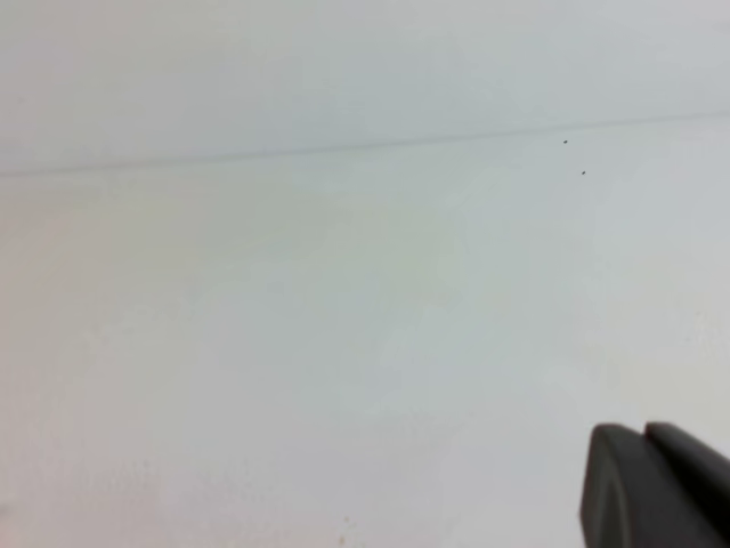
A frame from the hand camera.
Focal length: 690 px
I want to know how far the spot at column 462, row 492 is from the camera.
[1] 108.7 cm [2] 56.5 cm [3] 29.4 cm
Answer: [3]
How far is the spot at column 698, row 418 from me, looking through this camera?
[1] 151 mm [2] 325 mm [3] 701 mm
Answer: [2]
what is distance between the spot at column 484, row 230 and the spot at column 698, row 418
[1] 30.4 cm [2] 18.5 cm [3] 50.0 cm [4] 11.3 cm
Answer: [2]
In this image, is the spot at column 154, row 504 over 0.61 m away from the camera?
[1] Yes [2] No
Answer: [2]
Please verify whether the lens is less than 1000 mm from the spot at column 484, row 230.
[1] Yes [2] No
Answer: [1]
